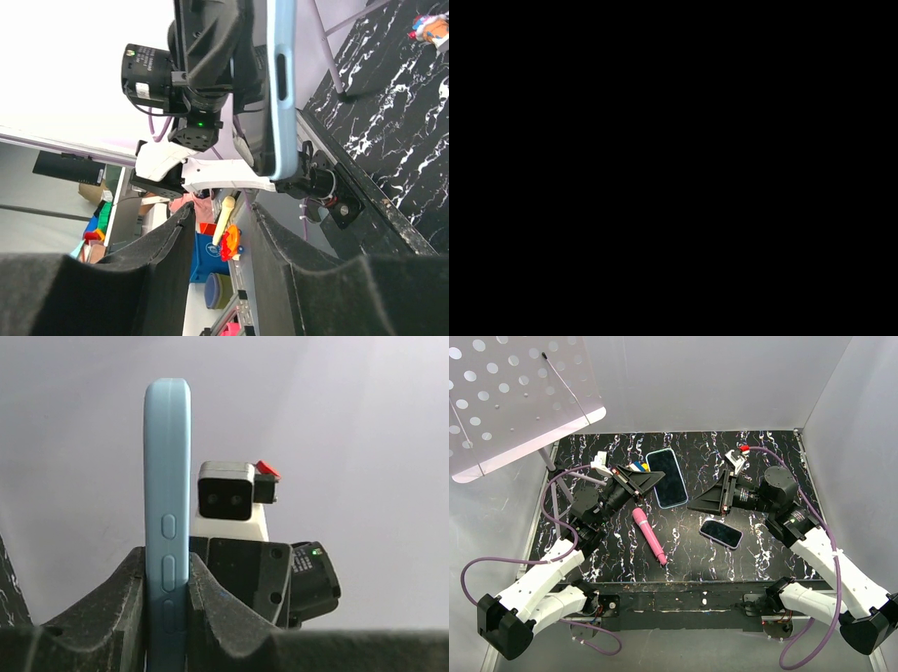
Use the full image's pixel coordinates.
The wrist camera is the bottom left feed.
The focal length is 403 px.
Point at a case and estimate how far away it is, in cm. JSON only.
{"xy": [165, 499], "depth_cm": 10.6}
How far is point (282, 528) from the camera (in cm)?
74.2
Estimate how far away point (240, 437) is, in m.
0.727
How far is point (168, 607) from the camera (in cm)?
11.2
